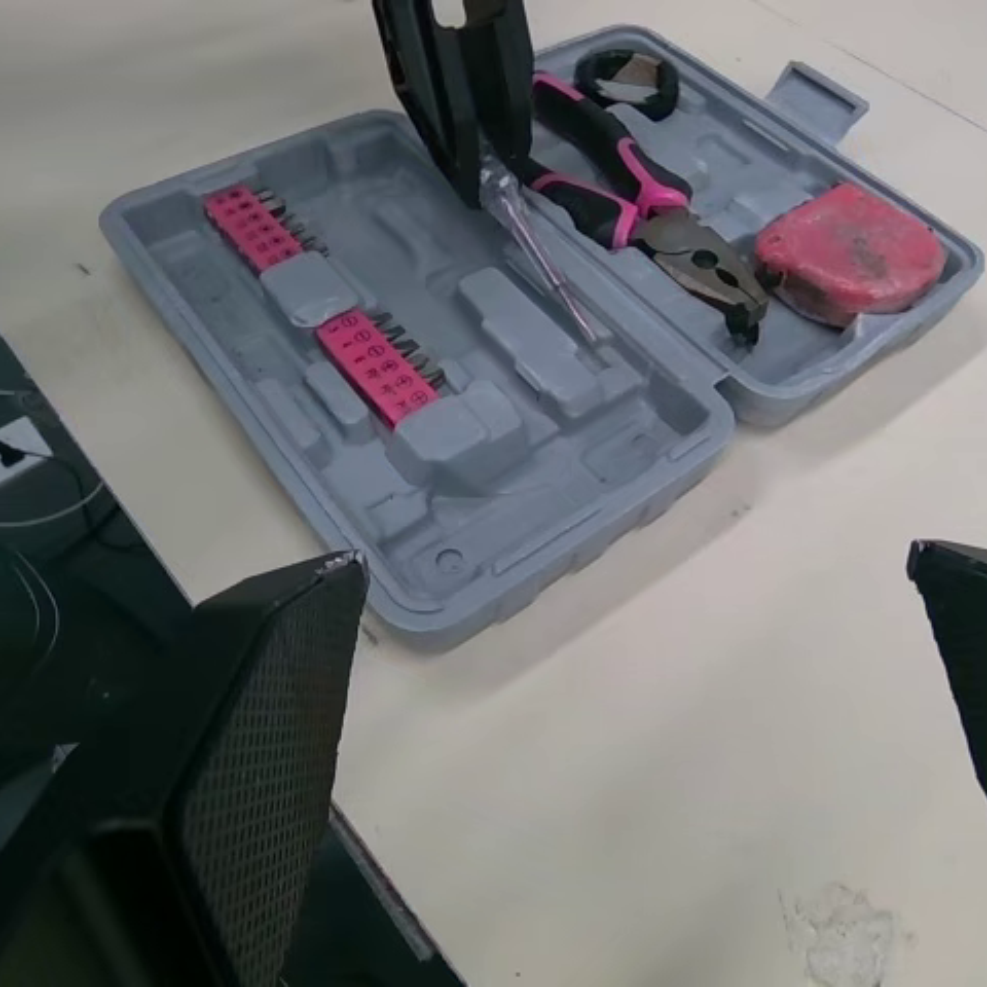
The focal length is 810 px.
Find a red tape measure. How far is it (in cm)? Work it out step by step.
Position in the image: (850, 251)
Endpoints: (778, 298), (918, 220)
Apparent size = sqrt((918 - 778)^2 + (298 - 220)^2) = 160 px
True size: about 6.1 cm
Depth = focal length * true size / apparent size = 810 * 6.1 / 160 = 30.9 cm
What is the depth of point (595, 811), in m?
0.20
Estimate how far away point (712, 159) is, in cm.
33.1
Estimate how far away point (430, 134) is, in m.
0.26
